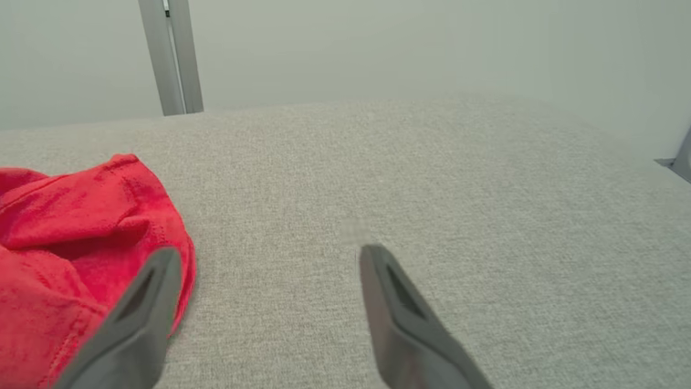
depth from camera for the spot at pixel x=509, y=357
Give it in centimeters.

about 22 centimeters

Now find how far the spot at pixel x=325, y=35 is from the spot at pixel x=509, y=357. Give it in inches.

about 26 inches

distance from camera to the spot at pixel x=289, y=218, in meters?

about 0.29 meters

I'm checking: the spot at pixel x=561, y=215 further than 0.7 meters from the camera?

nope

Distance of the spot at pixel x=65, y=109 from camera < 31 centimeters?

nope

